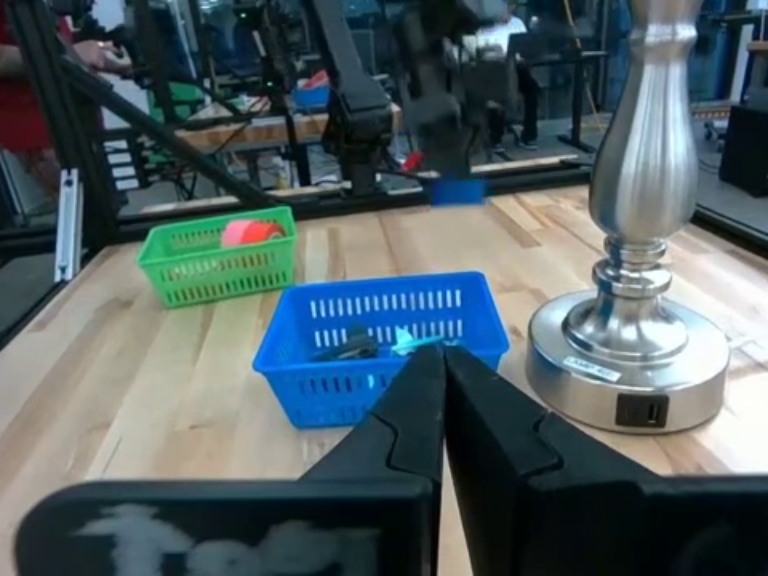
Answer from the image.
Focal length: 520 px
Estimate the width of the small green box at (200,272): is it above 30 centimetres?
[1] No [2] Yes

1

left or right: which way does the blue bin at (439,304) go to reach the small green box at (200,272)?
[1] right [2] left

2

